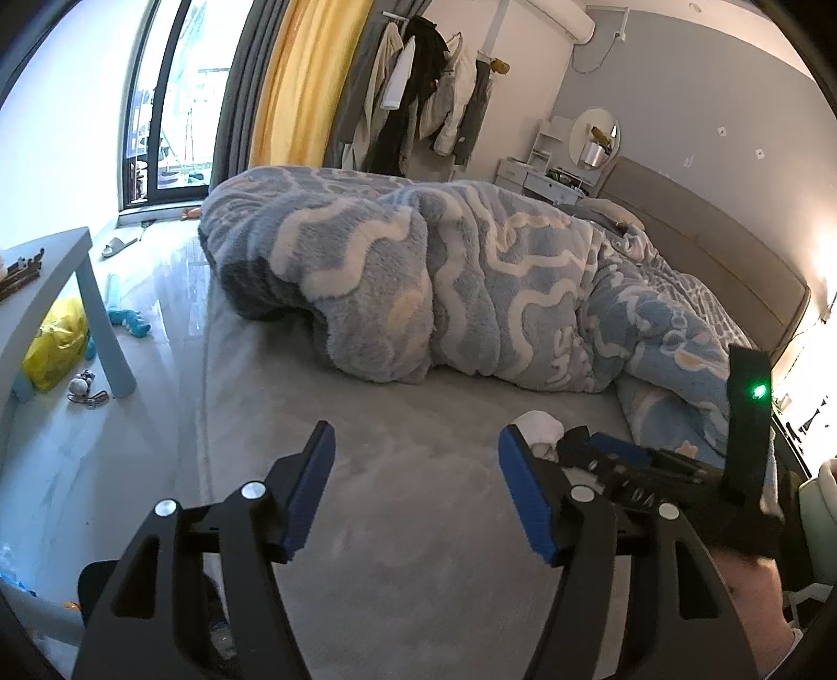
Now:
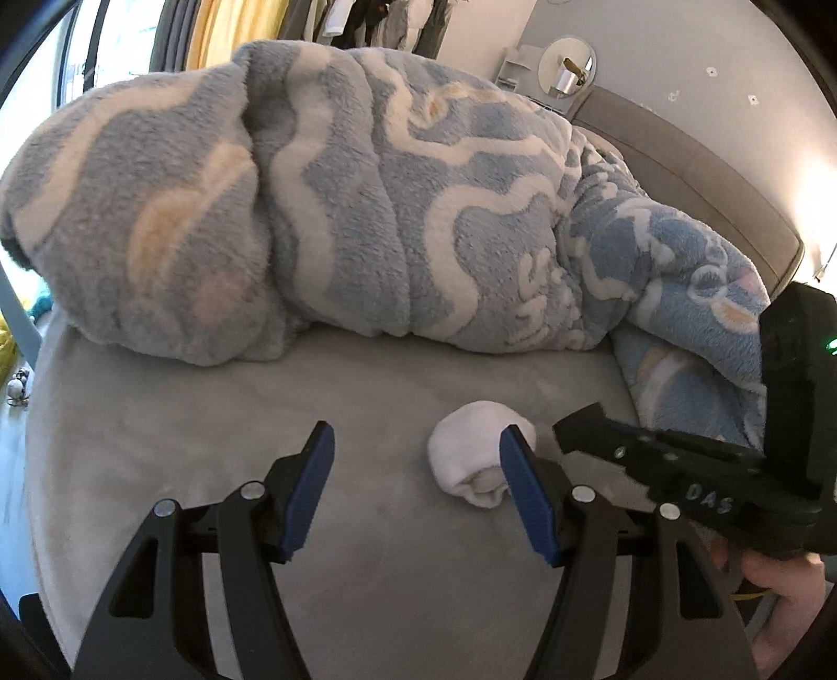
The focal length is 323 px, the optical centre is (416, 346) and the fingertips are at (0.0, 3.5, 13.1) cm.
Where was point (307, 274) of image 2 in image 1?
[451, 337]
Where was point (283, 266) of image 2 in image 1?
[438, 331]
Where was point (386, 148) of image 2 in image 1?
[486, 268]
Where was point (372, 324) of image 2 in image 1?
[477, 367]
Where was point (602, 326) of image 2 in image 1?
[607, 375]
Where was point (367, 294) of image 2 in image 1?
[481, 350]
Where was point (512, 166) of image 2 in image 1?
[552, 275]
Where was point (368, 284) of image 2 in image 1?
[482, 345]
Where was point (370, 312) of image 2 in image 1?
[479, 360]
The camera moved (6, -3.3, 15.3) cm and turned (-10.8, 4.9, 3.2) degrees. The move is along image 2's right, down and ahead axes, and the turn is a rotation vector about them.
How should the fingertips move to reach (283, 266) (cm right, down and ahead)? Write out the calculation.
Match in image 1: (438, 331)
Lens distortion: too large to triangulate
Estimated depth ≈ 14.8 cm
Right of the camera ≈ -6.6 cm
Down from the camera ≈ -4.0 cm
Offset = (right, down, depth) − fingertips = (-6.6, -4.0, 14.8) − (0.0, 3.5, 13.1) = (-6.6, -7.5, 1.7) cm
Would closing now pinch that exact spot? no
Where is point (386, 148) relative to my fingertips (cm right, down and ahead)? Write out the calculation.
Match in image 1: (486, 268)
Lens distortion: too large to triangulate
Estimated depth ≈ 16.3 cm
Right of the camera ≈ -1.7 cm
Down from the camera ≈ -11.6 cm
Offset = (right, down, depth) − fingertips = (-1.7, -11.6, 16.3) − (0.0, 3.5, 13.1) = (-1.7, -15.1, 3.2) cm
Would closing now pinch that exact spot? no
